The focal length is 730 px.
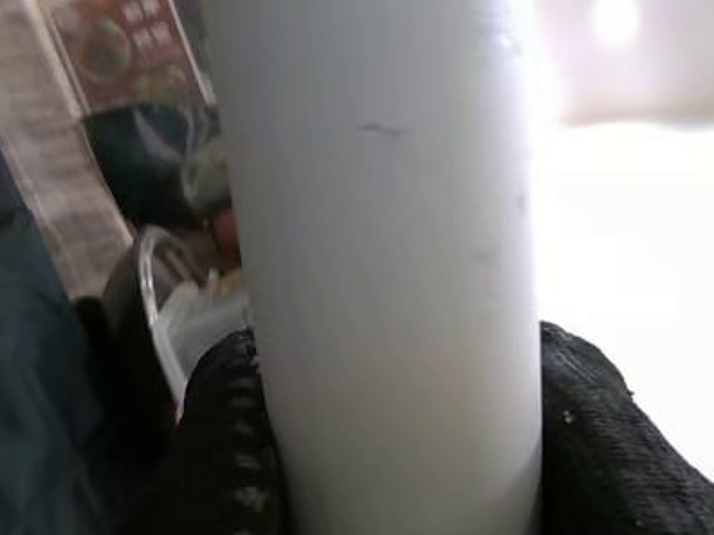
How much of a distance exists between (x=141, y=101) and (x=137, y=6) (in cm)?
13.7

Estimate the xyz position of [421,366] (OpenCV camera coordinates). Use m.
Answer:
(0.005, 0.009, 0.062)

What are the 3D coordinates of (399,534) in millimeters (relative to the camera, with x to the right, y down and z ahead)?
(4, 25, 66)

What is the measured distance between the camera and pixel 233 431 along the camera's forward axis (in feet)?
0.228

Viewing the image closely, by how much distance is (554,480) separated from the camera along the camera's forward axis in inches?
2.75

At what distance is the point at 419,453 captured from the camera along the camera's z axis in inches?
2.50

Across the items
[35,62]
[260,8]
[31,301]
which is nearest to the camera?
[260,8]

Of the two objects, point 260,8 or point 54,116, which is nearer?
point 260,8

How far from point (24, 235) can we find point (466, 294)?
78.2 cm

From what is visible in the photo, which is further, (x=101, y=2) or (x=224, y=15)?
(x=101, y=2)

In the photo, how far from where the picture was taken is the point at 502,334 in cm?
6.5

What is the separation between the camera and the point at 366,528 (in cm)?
6.6

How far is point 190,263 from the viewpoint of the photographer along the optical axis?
991 millimetres

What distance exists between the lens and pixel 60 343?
744 millimetres

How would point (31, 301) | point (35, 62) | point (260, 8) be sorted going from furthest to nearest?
1. point (35, 62)
2. point (31, 301)
3. point (260, 8)

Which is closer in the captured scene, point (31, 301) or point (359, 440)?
point (359, 440)

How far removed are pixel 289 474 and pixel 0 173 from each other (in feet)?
2.597

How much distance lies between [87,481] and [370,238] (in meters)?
0.712

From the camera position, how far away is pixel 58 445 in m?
0.661

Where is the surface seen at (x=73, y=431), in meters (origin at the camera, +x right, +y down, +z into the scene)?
(-0.281, 0.162, 0.698)

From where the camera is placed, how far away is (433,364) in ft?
0.205
